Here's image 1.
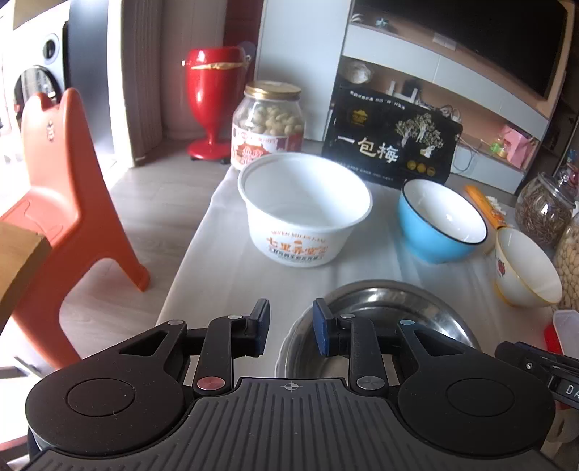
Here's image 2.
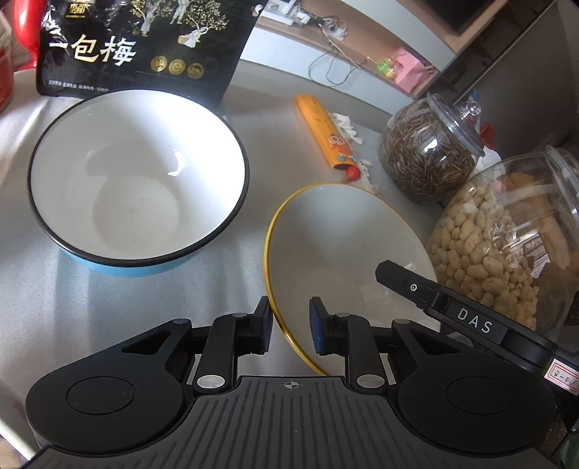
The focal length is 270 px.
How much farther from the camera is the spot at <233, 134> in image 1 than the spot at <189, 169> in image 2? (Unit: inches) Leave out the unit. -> 8.4
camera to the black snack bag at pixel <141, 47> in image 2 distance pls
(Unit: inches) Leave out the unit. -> 7.3
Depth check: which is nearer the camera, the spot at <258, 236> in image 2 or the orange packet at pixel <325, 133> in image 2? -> spot at <258, 236> in image 2
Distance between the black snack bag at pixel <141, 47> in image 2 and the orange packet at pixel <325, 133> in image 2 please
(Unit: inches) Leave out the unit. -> 10.2
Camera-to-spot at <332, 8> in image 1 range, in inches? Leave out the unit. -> 40.2
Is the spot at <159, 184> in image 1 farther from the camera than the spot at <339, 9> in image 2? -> no
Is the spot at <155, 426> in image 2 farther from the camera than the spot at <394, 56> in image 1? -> no
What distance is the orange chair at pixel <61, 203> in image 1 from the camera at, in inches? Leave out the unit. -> 17.2
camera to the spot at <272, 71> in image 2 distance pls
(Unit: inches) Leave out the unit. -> 52.8
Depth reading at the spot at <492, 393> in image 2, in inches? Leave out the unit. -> 1.8
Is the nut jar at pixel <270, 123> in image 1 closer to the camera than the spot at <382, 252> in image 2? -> no
